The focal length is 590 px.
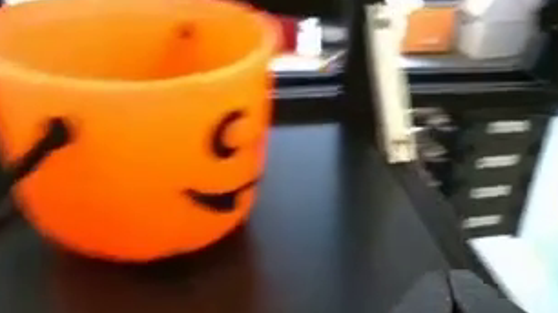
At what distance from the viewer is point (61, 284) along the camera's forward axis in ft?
1.233

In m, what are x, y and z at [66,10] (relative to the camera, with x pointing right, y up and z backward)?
(-0.135, 0.094, -0.415)

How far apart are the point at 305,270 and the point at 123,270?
0.376 ft

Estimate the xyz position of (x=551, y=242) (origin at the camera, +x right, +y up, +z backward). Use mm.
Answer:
(828, -262, -1681)

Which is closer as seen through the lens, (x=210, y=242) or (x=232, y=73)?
(x=232, y=73)

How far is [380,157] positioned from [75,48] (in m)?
0.255

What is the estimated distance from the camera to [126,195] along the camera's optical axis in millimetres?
343

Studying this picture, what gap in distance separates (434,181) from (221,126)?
39.2 cm

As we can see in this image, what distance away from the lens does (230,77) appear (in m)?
0.323

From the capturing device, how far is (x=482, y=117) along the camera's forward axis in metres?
0.622

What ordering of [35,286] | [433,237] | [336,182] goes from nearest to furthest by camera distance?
1. [35,286]
2. [433,237]
3. [336,182]

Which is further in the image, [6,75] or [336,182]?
[336,182]

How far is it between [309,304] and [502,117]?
1.225 feet

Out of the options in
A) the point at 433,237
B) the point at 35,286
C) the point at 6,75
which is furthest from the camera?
the point at 433,237

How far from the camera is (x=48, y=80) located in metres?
0.307

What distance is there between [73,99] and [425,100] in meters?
0.403

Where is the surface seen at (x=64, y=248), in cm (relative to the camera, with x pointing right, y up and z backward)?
(-13.7, -6.1, -40.6)

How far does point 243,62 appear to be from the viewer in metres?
0.331

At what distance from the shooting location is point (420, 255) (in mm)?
403

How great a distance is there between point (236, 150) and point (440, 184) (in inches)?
14.77

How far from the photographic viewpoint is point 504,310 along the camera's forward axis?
3.11 inches

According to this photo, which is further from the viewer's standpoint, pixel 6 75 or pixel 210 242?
pixel 210 242

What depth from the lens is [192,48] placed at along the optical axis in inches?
17.45
